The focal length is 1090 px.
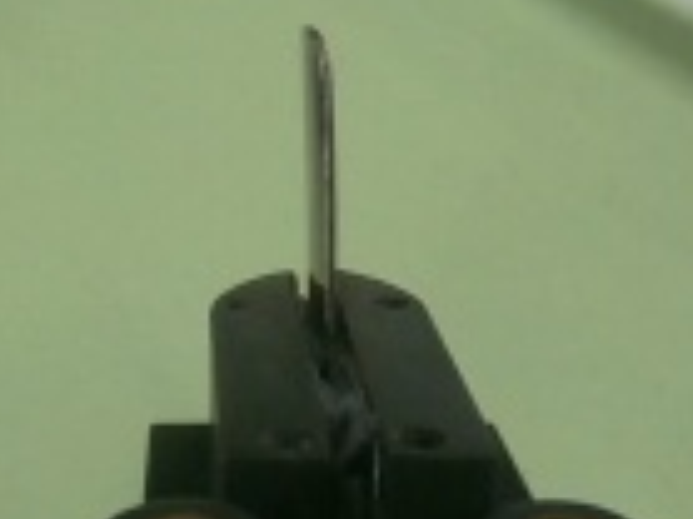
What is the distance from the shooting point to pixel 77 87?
0.233 m

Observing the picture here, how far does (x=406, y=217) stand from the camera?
0.199 meters

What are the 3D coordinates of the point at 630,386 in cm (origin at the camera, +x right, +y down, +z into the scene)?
(4.4, 2.0, 17.6)

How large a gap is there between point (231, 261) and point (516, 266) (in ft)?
0.172

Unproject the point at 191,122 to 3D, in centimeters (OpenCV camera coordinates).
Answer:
(-3.2, -2.8, 22.1)

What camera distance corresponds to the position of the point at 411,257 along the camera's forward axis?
0.196 metres

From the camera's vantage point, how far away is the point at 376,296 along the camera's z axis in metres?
0.115

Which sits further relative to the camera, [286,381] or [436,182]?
[436,182]

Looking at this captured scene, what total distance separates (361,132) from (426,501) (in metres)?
0.138

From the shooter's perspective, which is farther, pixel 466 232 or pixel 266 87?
pixel 266 87

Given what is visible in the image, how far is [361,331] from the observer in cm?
10.0

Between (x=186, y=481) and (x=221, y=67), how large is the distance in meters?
0.150

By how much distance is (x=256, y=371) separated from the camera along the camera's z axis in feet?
0.300

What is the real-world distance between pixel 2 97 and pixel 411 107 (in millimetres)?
93

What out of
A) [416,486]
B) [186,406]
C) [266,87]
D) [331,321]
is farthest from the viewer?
[266,87]

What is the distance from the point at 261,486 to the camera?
7.7cm

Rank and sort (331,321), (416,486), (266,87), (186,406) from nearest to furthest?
(416,486), (331,321), (186,406), (266,87)

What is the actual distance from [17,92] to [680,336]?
0.147 metres

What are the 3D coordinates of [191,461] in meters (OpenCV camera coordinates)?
(-0.013, 0.017, 0.090)

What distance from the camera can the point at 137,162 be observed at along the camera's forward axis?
0.220 m

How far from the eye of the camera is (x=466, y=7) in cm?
21.6

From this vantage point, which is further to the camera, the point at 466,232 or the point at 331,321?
the point at 466,232

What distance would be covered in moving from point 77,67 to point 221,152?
4.5 cm
